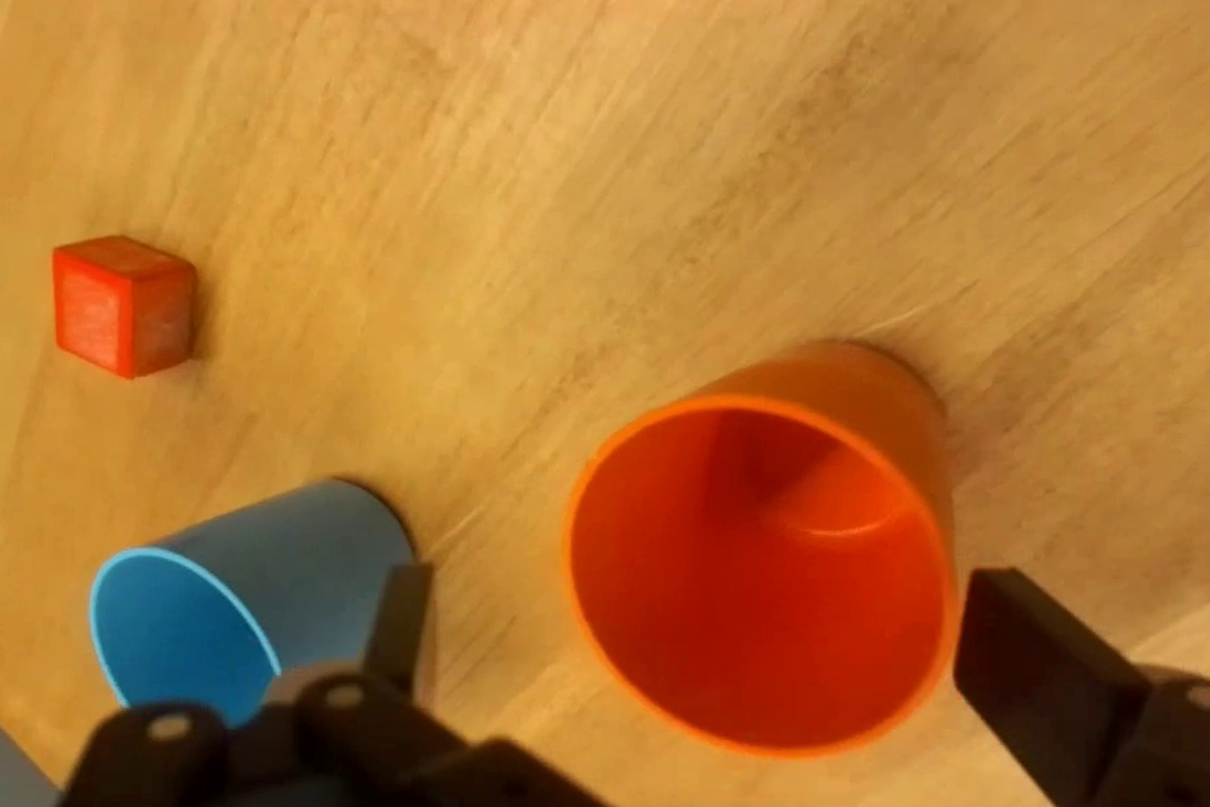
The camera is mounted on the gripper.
**Question:** To drag the red block seen at (x=122, y=283) away from the orange cup seen at (x=759, y=518), should I pull it leftward in the picture?
**Answer:** yes

**Question:** Suppose a sheet of paper hides the photo's left half. Would most of the blue cup seen at (x=283, y=621) be hidden?
**Answer:** yes

**Question:** If the image centre were the origin and the x-axis pointed left, would the red block seen at (x=122, y=283)'s x value be negative or positive?
**Answer:** positive

**Question:** Which side of the frame, right or left, would you cut away to lose the blue cup seen at (x=283, y=621) while keeping the orange cup seen at (x=759, y=518)?
**Answer:** left

